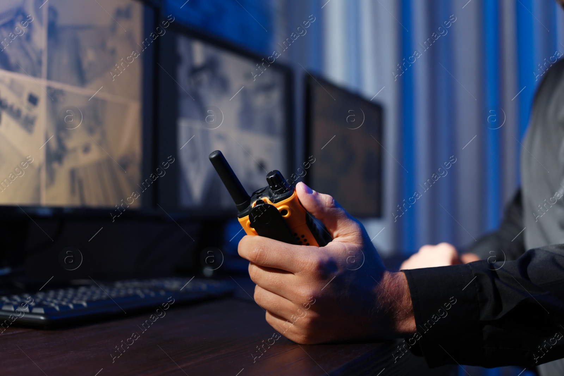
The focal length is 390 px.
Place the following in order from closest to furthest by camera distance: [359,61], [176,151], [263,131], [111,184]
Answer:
[111,184]
[176,151]
[263,131]
[359,61]

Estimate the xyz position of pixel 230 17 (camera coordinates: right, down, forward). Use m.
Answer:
(-0.20, -0.66, 1.53)

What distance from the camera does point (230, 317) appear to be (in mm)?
504

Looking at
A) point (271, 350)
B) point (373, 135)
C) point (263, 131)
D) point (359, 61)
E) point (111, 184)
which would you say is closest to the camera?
point (271, 350)

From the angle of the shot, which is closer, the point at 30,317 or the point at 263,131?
the point at 30,317

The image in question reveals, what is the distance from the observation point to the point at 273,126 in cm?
114

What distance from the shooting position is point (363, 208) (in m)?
1.42

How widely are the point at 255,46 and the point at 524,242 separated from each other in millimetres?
1234

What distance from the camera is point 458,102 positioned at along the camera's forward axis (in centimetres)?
169

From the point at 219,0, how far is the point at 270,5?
37 cm

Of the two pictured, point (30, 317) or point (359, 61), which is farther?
point (359, 61)

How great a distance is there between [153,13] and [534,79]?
151 centimetres

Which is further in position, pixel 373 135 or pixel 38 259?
pixel 373 135

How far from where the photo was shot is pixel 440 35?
173 centimetres

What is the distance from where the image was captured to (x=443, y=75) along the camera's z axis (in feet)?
5.62

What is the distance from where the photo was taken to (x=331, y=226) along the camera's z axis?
1.41ft

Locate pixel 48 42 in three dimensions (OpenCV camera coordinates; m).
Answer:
(-0.39, -0.24, 0.65)

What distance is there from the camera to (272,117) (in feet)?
3.70

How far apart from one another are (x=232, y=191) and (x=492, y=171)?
154 centimetres

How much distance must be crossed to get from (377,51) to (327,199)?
1.61m

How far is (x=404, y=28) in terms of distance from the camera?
5.88ft

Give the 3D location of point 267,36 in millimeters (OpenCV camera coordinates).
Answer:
(-65, -669, 1746)

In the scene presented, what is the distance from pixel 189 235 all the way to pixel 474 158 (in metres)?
1.20
